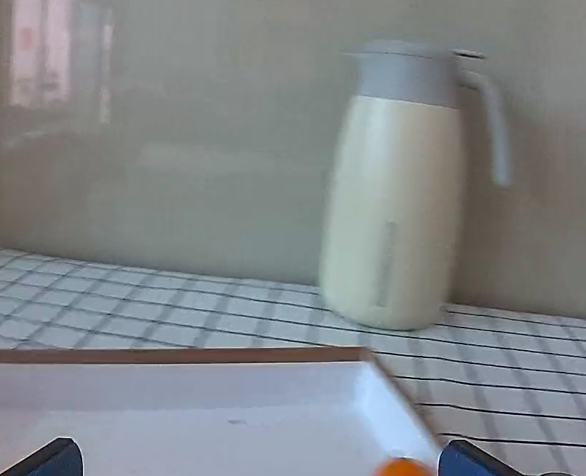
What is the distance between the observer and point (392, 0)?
558 mm

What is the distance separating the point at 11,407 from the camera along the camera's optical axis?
313 mm

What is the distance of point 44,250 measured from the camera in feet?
2.175

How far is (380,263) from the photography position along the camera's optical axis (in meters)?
0.498

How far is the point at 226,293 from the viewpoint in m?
0.574

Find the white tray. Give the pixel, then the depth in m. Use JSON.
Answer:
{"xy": [132, 386], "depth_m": 0.334}

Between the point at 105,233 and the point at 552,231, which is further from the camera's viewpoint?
the point at 105,233

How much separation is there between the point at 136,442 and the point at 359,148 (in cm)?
32.2

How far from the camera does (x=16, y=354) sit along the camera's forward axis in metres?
0.317

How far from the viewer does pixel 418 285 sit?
505mm

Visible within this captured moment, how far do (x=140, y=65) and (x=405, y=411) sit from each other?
490mm

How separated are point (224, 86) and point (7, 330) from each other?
0.350 metres

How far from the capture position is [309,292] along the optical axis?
0.594m

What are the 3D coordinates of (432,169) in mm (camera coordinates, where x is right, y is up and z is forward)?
(127, 65, 487)

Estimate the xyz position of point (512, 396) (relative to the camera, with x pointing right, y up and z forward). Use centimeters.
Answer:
(18.3, -12.6, 41.0)

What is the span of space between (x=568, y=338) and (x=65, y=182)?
0.623 metres

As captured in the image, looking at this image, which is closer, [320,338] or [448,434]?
[448,434]
